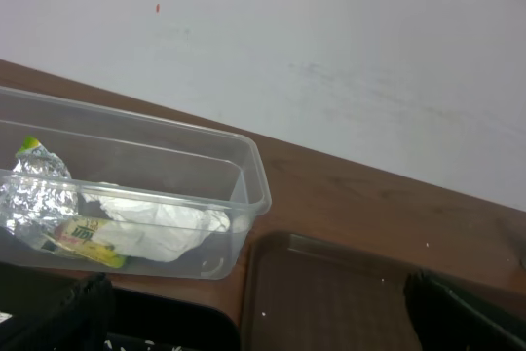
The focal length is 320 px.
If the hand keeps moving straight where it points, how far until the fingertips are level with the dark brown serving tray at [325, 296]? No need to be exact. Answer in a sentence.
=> Only counting the approach direction, the dark brown serving tray at [325, 296] is forward of the fingertip plane by 0.16 m.
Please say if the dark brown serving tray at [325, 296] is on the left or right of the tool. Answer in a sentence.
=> To bring the tool in line with the dark brown serving tray at [325, 296], nudge it right.
